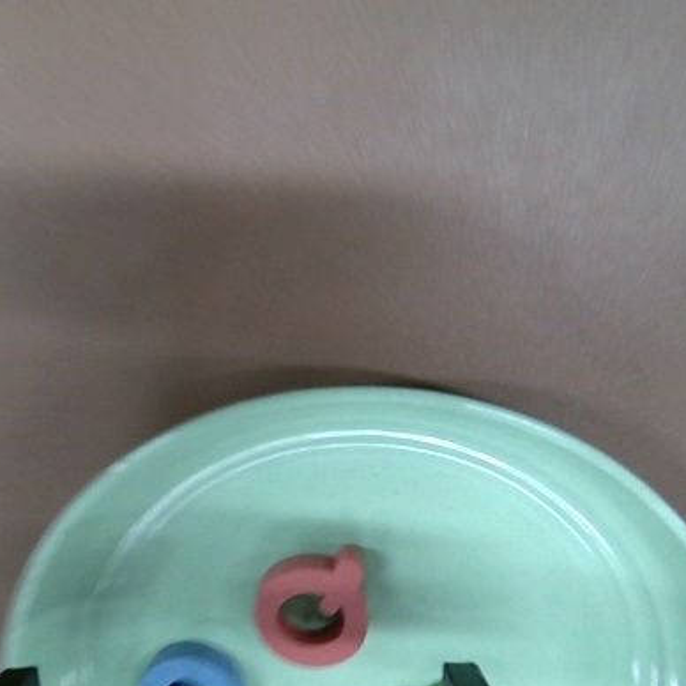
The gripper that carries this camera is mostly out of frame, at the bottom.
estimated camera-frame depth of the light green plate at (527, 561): 0.186 m
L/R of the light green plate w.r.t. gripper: right
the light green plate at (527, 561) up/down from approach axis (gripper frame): 0.020 m up
